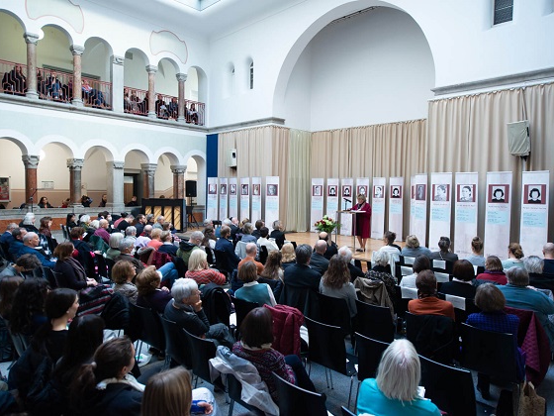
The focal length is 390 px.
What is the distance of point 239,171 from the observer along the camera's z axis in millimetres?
14297

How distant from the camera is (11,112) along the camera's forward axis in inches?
450

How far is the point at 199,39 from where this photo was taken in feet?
49.9

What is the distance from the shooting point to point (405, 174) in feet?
37.5

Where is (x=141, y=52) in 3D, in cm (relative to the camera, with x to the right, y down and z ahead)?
(-478, -550, 1406)

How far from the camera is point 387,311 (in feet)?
11.1

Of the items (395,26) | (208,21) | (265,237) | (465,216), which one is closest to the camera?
(265,237)

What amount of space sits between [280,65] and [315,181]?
12.7ft

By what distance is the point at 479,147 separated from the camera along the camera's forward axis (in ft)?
27.1

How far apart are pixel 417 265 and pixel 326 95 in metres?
10.6

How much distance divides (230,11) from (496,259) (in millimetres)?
12155

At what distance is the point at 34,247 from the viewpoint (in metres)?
5.63

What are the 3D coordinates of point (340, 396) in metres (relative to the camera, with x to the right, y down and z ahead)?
(0.53, 1.57, 3.24)

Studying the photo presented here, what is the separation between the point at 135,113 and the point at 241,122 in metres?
3.84

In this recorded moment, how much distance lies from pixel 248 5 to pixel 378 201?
7.56 meters

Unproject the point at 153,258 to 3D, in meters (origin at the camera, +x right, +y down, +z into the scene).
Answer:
(-1.77, 0.72, 5.72)

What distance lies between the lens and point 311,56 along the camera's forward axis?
556 inches

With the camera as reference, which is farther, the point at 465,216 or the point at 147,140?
the point at 147,140

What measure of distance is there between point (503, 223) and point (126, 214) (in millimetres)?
8965

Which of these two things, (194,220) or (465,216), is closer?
(465,216)

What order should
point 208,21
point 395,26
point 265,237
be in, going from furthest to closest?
point 208,21 → point 395,26 → point 265,237

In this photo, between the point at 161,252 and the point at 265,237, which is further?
the point at 265,237

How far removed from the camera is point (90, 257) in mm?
6039
